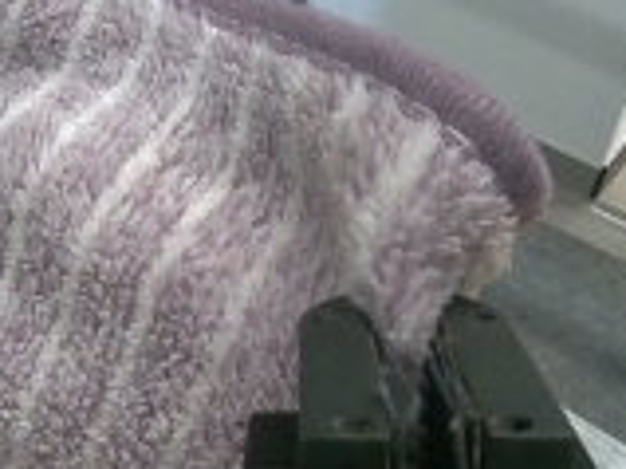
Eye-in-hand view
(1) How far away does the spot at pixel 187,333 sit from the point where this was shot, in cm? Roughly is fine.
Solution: Looks like 12 cm.
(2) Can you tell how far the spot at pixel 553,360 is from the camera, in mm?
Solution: The camera is 1363 mm from the spot at pixel 553,360.
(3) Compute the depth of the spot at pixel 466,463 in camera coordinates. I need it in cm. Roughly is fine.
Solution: About 8 cm.
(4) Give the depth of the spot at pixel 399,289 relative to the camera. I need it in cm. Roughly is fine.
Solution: 10 cm or so.
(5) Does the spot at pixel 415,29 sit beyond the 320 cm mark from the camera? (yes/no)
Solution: No
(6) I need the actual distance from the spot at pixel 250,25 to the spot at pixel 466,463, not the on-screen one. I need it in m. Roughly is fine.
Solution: Somewhere around 0.08 m.
